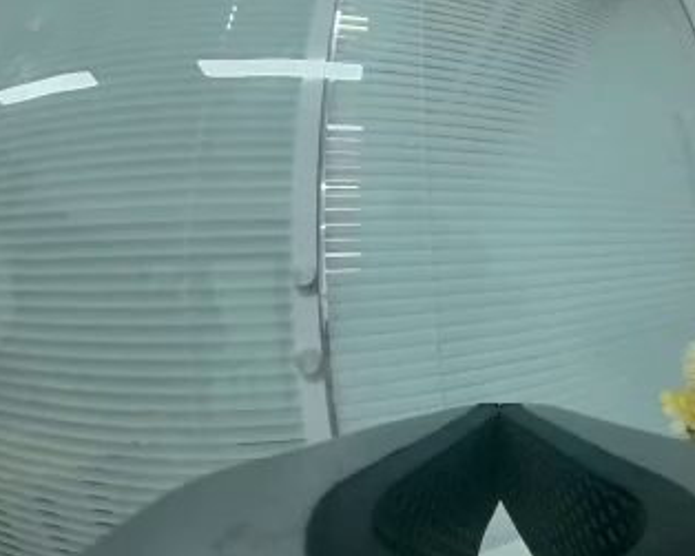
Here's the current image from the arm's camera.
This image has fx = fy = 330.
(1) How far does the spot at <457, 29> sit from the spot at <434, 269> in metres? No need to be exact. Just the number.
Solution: 0.40
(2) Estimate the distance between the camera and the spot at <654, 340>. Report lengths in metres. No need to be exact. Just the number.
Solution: 0.41
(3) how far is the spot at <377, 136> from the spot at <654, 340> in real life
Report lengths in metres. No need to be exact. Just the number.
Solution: 0.57
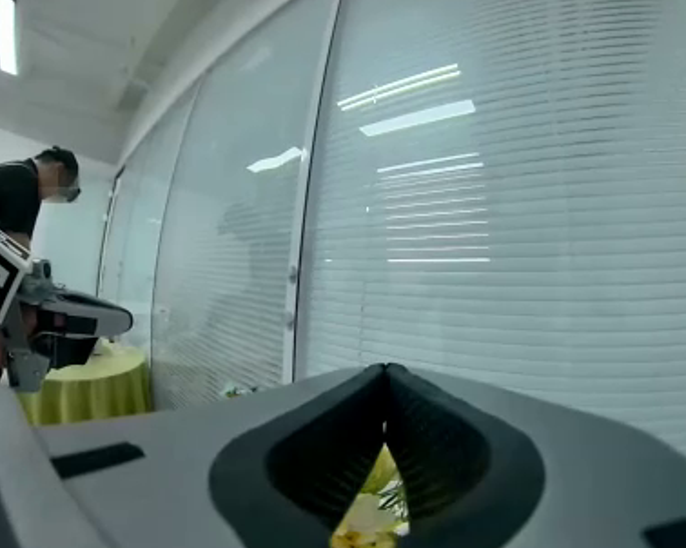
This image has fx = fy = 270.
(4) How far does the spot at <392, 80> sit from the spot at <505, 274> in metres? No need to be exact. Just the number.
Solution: 0.43
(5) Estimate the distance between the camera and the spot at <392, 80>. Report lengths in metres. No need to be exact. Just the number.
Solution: 0.45
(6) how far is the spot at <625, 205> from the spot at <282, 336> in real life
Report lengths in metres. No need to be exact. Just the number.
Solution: 0.67
